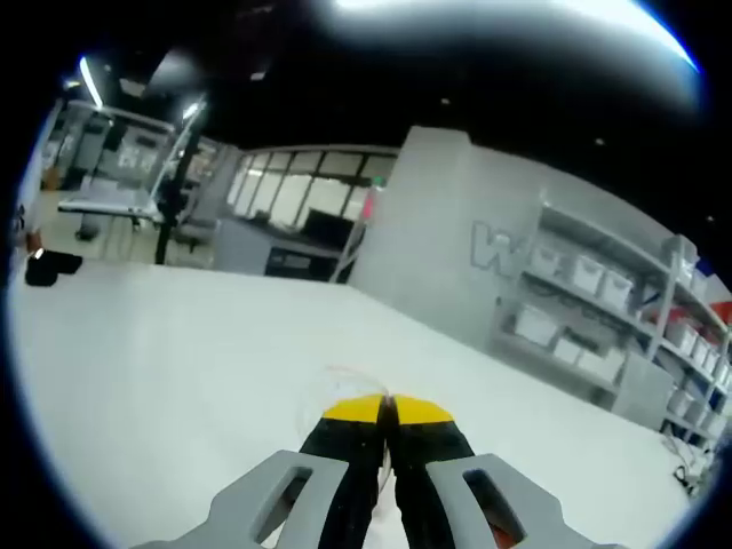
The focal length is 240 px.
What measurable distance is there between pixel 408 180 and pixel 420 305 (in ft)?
4.451

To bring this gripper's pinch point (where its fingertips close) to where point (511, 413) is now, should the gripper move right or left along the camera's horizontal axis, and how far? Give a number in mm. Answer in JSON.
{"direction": "right", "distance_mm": 267}

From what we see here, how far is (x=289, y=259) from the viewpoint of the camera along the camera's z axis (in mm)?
2163

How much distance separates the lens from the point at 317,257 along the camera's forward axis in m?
2.436

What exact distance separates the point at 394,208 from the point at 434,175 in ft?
1.866

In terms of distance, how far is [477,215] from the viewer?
2.131 metres

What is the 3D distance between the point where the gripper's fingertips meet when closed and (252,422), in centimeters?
18.4

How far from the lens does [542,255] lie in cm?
169.7

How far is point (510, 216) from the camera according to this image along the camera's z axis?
6.513 feet

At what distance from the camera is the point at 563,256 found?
1593 millimetres

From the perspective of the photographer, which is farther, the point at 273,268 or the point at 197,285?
the point at 273,268

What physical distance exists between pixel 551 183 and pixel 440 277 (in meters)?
1.516

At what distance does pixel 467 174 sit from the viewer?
2189 millimetres

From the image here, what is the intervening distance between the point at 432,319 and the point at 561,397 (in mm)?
1735

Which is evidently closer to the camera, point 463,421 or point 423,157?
point 463,421

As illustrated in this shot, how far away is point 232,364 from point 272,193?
4.926 m

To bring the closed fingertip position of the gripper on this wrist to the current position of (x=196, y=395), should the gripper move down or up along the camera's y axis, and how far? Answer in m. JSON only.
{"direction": "down", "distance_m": 0.066}

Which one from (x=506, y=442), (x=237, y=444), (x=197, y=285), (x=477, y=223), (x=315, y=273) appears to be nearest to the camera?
(x=237, y=444)

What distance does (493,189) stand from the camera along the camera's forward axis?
2.068m

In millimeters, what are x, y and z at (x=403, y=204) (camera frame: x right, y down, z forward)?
(257, -841, 2478)

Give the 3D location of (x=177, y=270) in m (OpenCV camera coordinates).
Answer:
(-0.503, -0.032, 0.451)

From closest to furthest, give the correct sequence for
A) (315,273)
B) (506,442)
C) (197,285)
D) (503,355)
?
1. (506,442)
2. (197,285)
3. (503,355)
4. (315,273)

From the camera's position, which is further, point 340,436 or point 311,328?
point 311,328

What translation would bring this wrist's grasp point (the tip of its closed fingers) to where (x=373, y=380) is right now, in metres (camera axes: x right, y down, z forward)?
(-0.021, 0.109, 0.260)

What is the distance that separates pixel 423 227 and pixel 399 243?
0.980ft

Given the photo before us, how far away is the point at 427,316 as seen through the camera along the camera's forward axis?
2.317 m

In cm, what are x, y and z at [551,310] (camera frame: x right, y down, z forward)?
(149.1, 23.6, 169.9)
